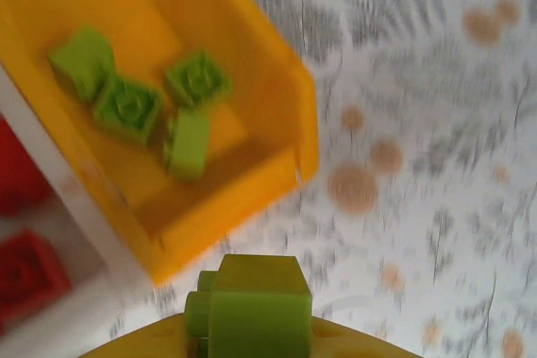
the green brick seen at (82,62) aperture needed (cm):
3.8
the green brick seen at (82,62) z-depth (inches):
8.1
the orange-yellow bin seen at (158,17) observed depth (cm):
25.8
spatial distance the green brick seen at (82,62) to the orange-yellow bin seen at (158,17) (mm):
79
